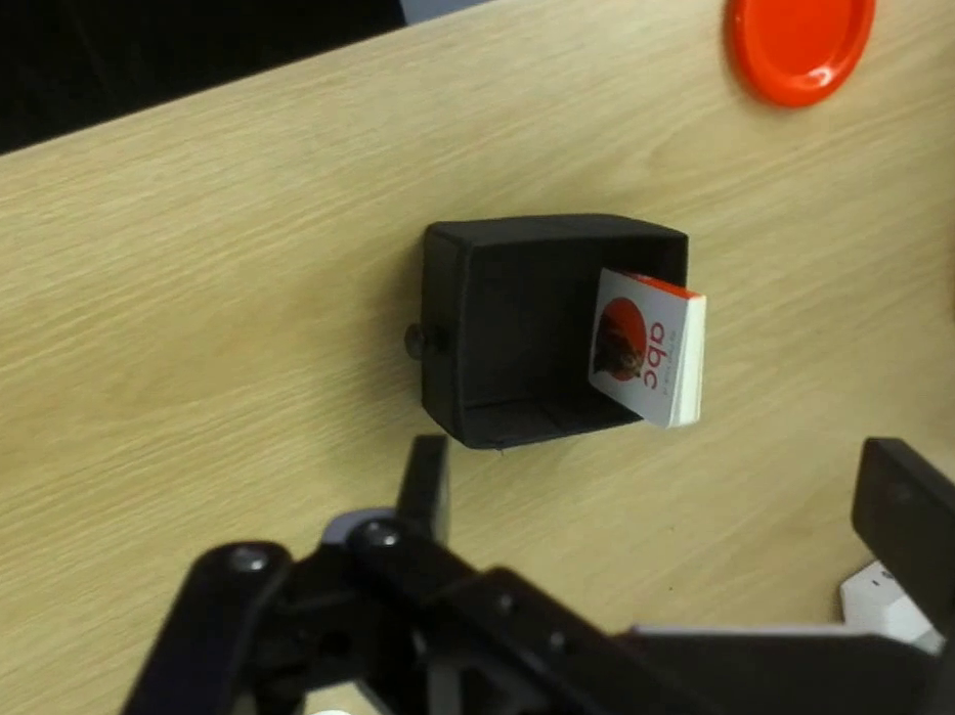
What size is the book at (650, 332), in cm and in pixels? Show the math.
Real size ≈ 9.9 cm
Endpoints: (641, 418), (656, 279)
Size in pixels = √((656 - 641)² + (418 - 279)²) = 140 px
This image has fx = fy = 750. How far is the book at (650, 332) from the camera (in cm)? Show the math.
Depth = focal length × real size / size in pixels = 750 × 9.9 / 140 = 53.0 cm
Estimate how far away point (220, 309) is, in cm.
45.3
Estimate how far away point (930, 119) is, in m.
0.66
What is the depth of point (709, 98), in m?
0.55
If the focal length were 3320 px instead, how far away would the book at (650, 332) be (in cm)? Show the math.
Depth = focal length × real size / size in pixels = 3320 × 9.9 / 140 = 234.8 cm
